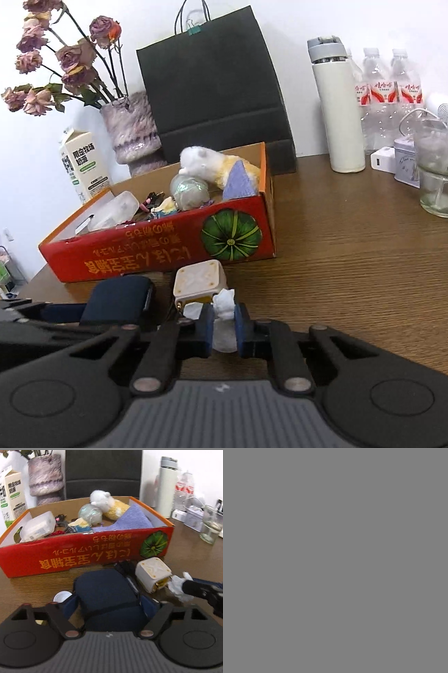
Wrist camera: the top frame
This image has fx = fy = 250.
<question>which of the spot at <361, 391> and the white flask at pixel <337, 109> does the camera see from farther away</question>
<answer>the white flask at pixel <337, 109></answer>
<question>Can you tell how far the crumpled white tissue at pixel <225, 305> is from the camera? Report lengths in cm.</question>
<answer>roughly 13.4 centimetres</answer>
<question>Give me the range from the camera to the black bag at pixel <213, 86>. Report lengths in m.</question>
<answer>roughly 0.417 metres</answer>
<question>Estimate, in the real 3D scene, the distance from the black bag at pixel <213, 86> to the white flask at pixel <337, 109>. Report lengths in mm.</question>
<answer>roughly 219 millimetres</answer>
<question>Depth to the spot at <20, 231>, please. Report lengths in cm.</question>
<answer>roughly 106.8 centimetres</answer>
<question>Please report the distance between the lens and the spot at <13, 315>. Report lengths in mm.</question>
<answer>roughly 122 millimetres</answer>
